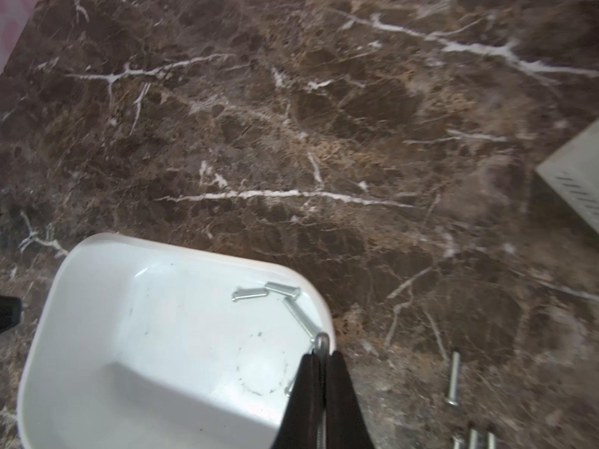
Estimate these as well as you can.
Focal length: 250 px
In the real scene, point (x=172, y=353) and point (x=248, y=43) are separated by 331 mm, point to point.
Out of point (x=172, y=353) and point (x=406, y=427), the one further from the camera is point (x=172, y=353).
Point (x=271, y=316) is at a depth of 230 mm.
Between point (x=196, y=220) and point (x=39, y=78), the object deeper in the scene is point (x=39, y=78).
